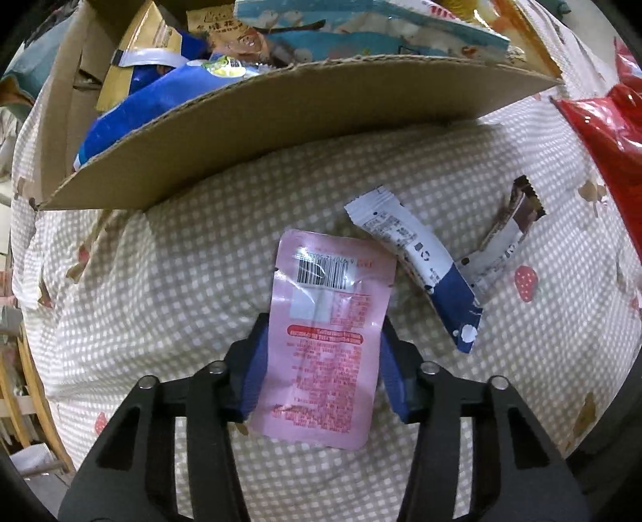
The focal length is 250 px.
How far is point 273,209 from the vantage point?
116 millimetres

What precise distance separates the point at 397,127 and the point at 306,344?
0.128 metres

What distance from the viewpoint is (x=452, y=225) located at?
4.43 inches

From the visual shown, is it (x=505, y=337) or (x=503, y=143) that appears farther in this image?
(x=503, y=143)

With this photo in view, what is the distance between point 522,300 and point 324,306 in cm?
11.2

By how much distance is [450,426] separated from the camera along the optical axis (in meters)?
0.046

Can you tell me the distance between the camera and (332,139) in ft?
0.411

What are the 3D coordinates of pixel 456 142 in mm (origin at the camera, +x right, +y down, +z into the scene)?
(82, -70, 123)

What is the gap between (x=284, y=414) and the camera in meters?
0.097

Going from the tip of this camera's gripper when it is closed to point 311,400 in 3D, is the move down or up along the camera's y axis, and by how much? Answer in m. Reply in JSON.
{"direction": "down", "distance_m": 0.030}

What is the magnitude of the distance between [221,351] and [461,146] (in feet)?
0.573

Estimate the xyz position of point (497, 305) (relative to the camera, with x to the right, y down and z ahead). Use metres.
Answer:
(0.092, 0.025, 0.104)

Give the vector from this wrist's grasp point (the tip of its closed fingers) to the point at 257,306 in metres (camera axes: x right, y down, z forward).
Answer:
(-0.029, -0.013, -0.023)

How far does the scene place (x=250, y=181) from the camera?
120 millimetres

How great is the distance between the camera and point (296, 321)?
10.6cm

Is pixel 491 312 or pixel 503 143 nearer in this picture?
pixel 491 312

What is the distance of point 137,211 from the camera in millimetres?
122

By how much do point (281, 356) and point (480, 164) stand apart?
0.501 ft

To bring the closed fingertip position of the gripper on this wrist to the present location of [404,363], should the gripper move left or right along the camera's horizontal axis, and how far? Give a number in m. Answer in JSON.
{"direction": "right", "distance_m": 0.029}

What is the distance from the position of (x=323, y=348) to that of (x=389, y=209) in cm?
6.9

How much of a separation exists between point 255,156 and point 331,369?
4.40 inches

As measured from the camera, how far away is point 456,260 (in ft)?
0.360

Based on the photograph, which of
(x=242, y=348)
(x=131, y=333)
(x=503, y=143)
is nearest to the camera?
(x=242, y=348)

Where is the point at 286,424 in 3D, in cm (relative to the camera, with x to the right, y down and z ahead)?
(-1.7, 7.8, 9.6)

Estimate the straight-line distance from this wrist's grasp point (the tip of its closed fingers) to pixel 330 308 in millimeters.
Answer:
27

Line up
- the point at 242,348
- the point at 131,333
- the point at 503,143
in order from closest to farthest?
the point at 242,348, the point at 131,333, the point at 503,143
